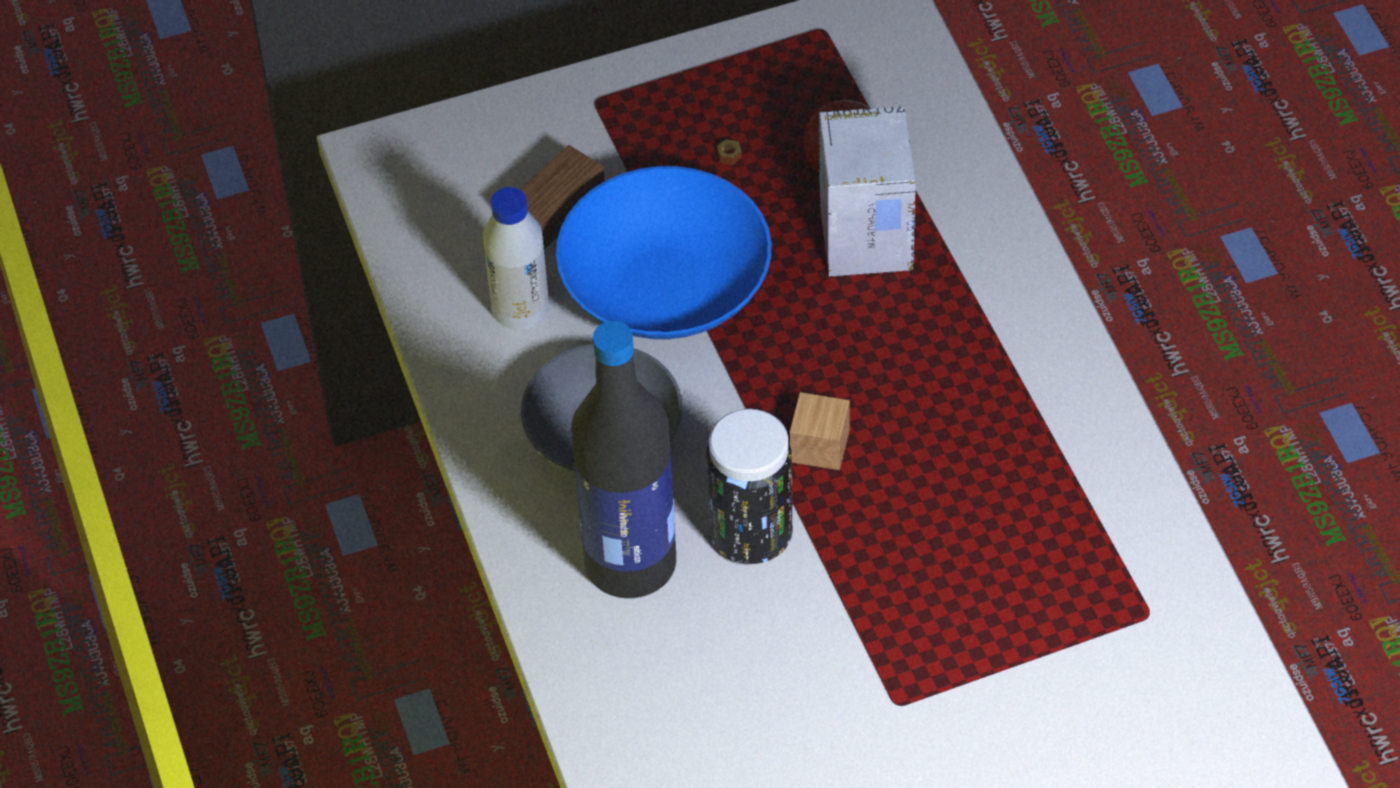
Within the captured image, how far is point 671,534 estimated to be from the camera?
2.971m

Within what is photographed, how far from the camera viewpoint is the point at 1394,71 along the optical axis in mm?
4262

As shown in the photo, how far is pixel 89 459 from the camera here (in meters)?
2.726

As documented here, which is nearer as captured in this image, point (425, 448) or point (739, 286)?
point (739, 286)

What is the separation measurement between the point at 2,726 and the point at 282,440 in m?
0.442

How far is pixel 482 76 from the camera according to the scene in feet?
11.835

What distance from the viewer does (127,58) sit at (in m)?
4.330

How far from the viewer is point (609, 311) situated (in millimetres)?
3158

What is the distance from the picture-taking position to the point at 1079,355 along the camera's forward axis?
3134 mm

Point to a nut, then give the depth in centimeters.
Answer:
(729, 147), 327.3 centimeters

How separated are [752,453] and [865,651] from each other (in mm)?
189

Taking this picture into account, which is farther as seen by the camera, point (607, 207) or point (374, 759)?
point (374, 759)

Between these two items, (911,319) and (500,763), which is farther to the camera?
(500,763)

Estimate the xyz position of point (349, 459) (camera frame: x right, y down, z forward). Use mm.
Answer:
(-377, 70, 3978)

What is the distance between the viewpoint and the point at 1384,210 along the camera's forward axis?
4141 mm

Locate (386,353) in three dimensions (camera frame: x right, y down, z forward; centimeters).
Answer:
(-33.0, -4.3, 389.3)

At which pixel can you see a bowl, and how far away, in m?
[664,251], 3.206 m

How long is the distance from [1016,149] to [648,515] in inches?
55.33

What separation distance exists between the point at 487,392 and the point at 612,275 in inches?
6.20
